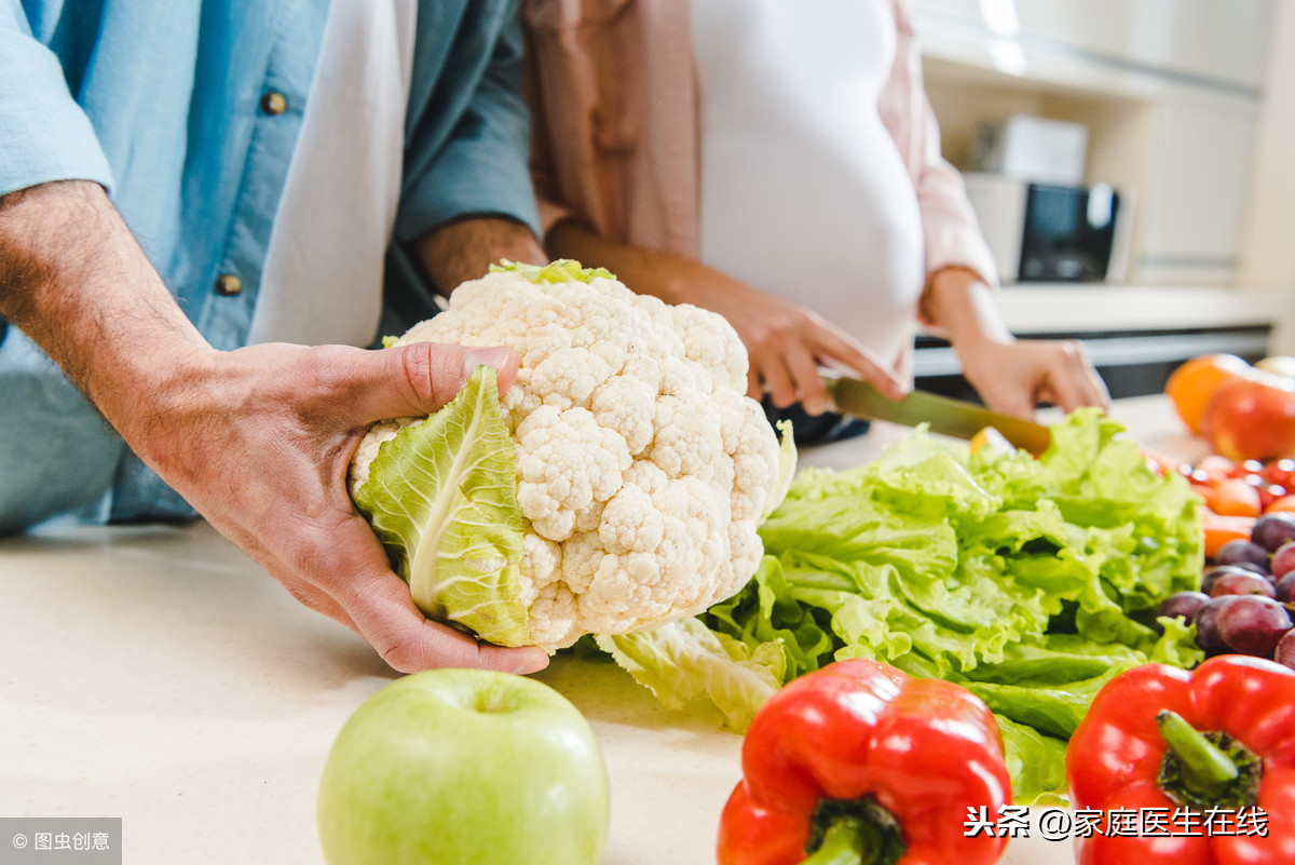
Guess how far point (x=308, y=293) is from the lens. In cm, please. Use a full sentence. Point (x=308, y=293) sits 69 cm from the camera.
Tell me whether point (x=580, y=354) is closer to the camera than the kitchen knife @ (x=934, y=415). Yes.
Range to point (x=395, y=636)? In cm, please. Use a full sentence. From the viewpoint of this photo, point (x=395, y=636) is 52 cm away.
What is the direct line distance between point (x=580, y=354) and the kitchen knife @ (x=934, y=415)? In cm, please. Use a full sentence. distance from point (x=580, y=354) to the kitchen knife @ (x=934, y=415) is roughly 39 cm
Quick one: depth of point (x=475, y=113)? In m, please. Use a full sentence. From the lens, point (x=475, y=113) is about 0.78 m away.
